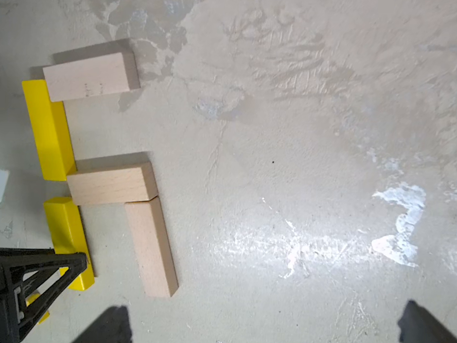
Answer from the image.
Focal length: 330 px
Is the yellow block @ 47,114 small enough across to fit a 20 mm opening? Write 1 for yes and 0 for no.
0

